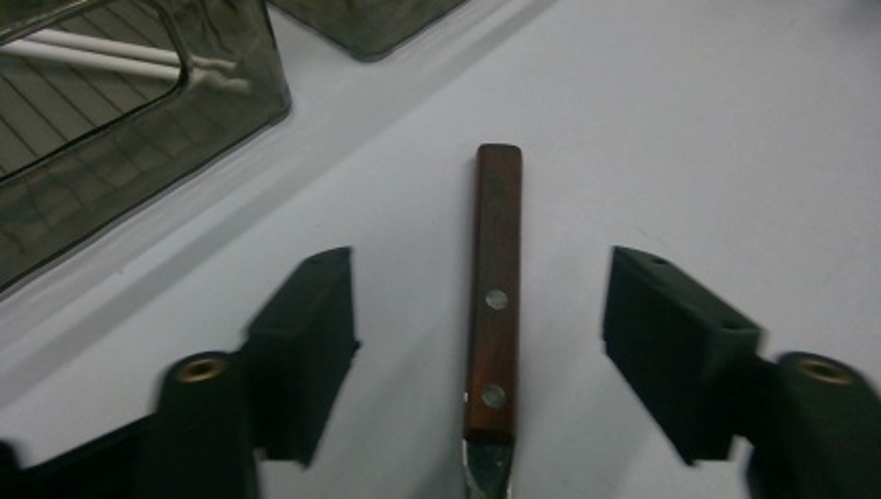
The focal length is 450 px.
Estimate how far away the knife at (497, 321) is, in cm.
12.2
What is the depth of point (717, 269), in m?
0.148
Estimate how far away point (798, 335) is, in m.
0.138
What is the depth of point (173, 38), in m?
0.125
